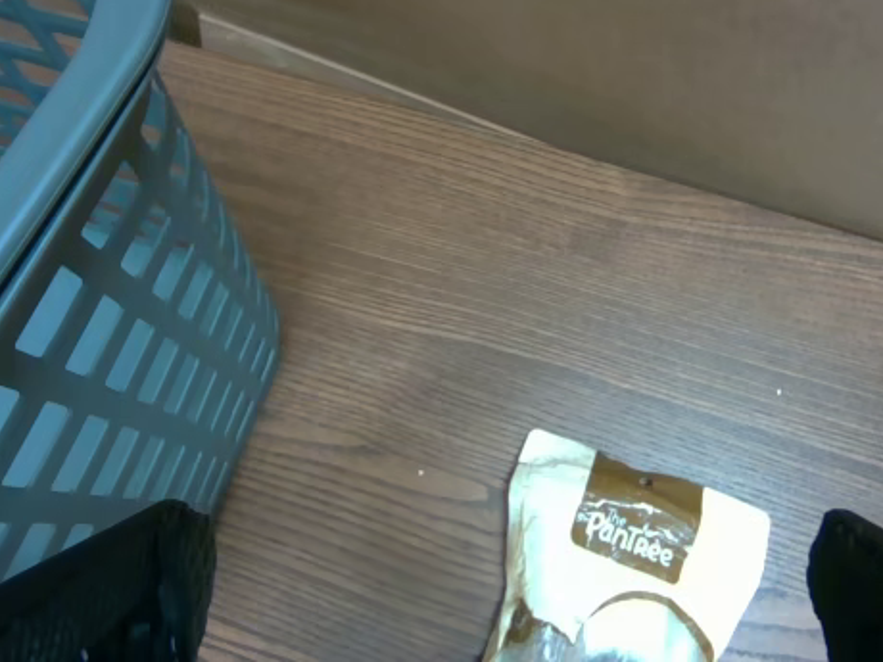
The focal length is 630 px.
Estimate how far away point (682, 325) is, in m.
0.431
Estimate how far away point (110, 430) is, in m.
0.220
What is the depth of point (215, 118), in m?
0.489
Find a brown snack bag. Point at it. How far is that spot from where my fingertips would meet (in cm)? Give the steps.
Where the fingertips would meet: at (499, 538), depth ≈ 9.5 cm
Brown snack bag: at (638, 547), depth ≈ 35.7 cm
Forward = object depth - fingertip depth = 35.7 - 9.5 = 26.2 cm
Right of the fingertips ≈ 7.7 cm
Down from the fingertips ≈ 9.8 cm
Straight-line distance = sqrt(forward^2 + right^2 + down^2) = sqrt(26.2^2 + 7.7^2 + 9.8^2) = 29.0 cm
